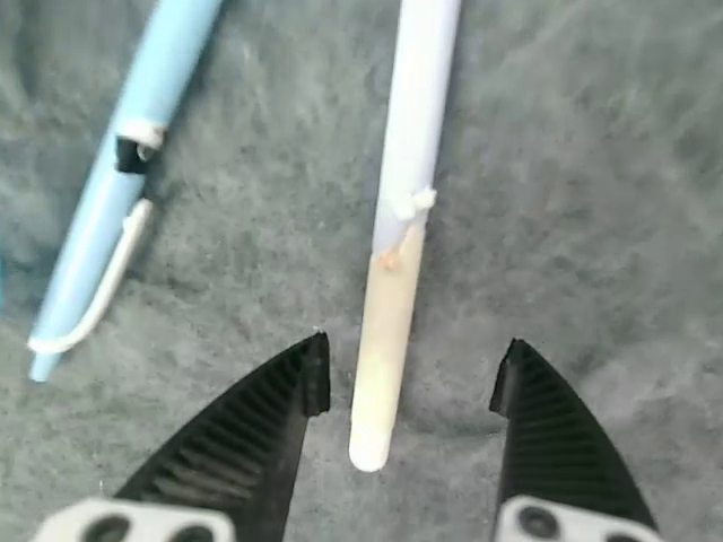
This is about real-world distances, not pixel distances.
Straight-line distance, the point at 381,342 to the point at 299,384: 3 centimeters.
The white pen at 401,226 has a depth from the camera of 12 centimeters.
Measured point to point, the white pen at 401,226 and the point at 538,271 are 4 centimeters apart.
Seen from the camera, the point at 473,20 lies at a depth of 11 centimeters.
From the viewpoint of this photo, the point at 299,384 is 11 centimeters away.
The camera is separated from the point at 698,26 by 11 centimeters.
In camera coordinates, the point at 164,139 has a depth of 12 centimeters.
